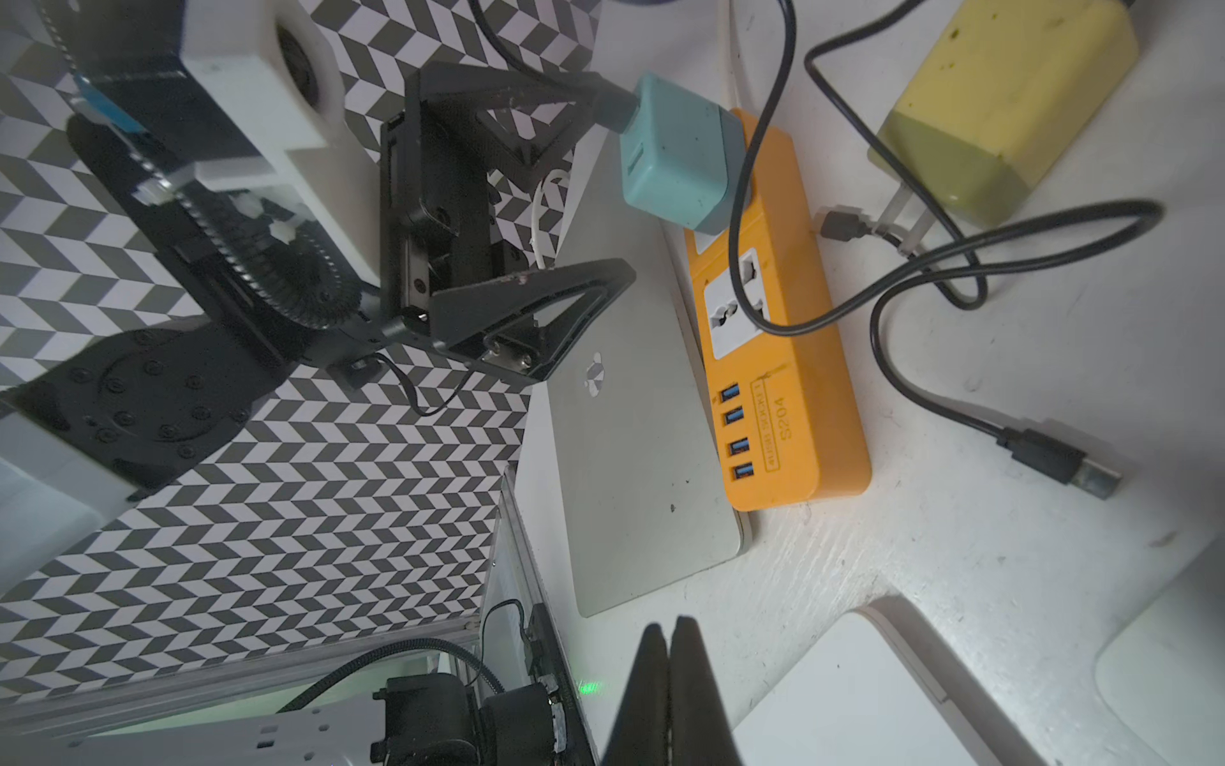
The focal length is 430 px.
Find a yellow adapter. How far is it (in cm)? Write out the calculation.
Pixel: (1023, 67)
Opposite edges: (944, 31), (1075, 135)
Size in pixels = √((1075 - 944)² + (135 - 31)²) = 167 px
Real size ≈ 4.7 cm
Depth = focal length × real size / size in pixels = 430 × 4.7 / 167 = 12.1 cm
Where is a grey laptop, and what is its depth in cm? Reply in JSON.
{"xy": [653, 522], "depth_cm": 25.6}
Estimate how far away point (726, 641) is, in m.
0.21
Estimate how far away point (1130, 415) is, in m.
0.10
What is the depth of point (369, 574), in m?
0.65
